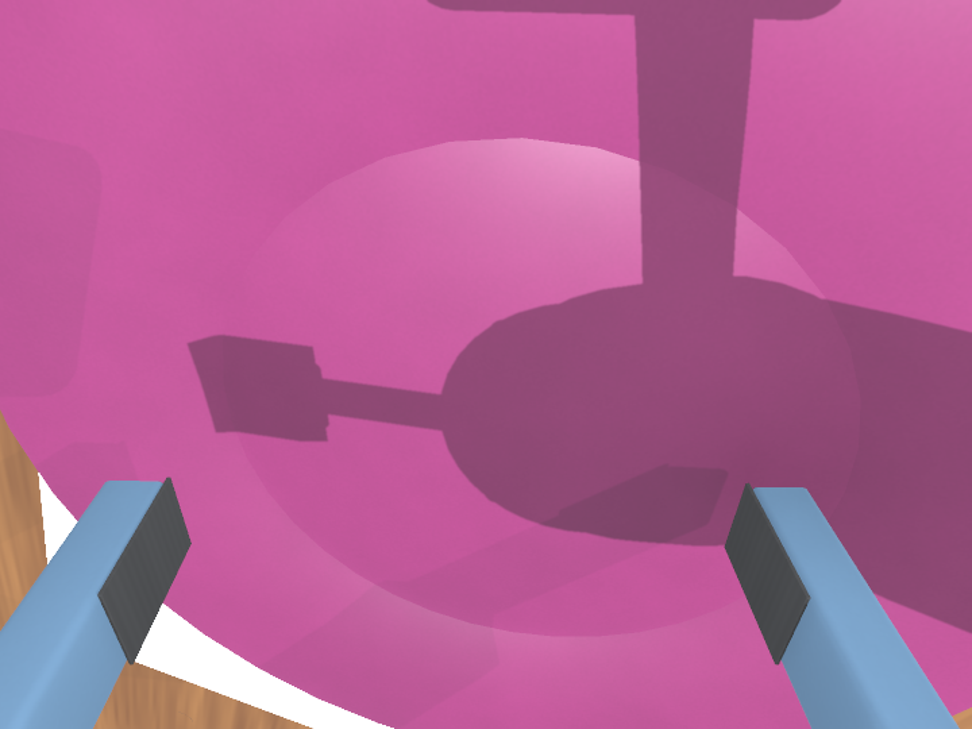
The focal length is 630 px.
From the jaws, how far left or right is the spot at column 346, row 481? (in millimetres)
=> Left by 30 mm.
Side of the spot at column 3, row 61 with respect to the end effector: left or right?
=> Left.
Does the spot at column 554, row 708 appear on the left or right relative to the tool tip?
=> Right.
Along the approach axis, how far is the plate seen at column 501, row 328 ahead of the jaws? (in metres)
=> Approximately 0.022 m.
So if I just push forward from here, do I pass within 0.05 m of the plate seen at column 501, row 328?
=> Yes.
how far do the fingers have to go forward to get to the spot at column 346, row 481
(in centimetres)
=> Approximately 3.1 cm.
